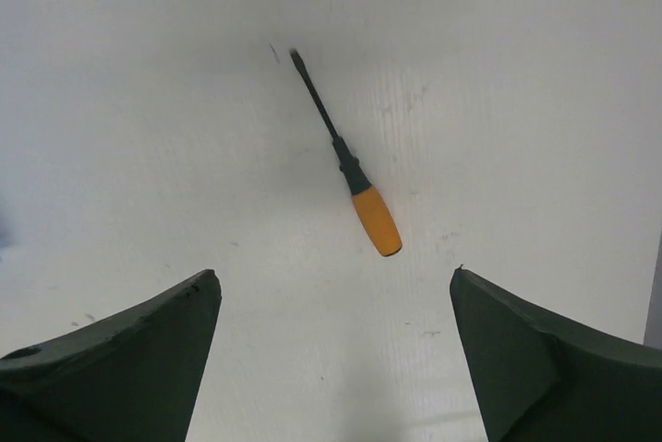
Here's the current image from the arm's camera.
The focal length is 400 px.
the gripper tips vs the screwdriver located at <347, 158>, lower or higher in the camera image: lower
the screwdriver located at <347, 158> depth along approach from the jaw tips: 0.15 m
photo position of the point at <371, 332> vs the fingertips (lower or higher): lower
